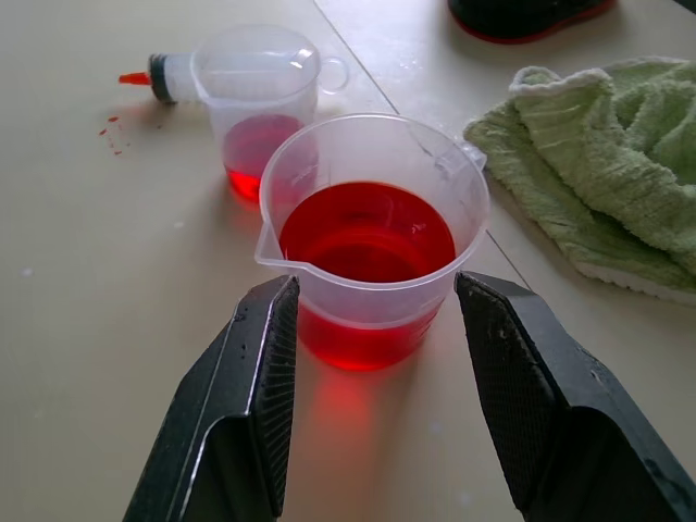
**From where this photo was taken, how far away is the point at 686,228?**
25.8 cm

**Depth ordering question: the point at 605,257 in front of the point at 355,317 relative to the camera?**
no

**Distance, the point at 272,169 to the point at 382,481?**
16.1 cm

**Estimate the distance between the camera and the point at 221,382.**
6.4 cm

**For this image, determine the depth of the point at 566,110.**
29.7 cm

